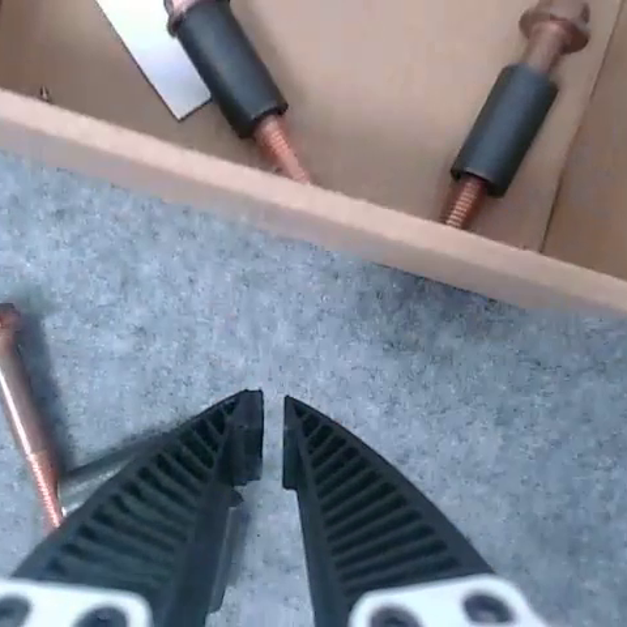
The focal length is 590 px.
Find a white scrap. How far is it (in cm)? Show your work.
Position in the image: (153, 47)
Edge pixels: (136, 62), (173, 38)
Size in pixels = sqrt((173 - 136)**2 + (62 - 38)**2) = 44 px
Actual size ~ 1.4 cm
Depth = focal length * actual size / size in pixels = 590 * 1.4 / 44 = 18.8 cm
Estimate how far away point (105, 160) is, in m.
0.13
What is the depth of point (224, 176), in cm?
11.8
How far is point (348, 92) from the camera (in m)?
0.18
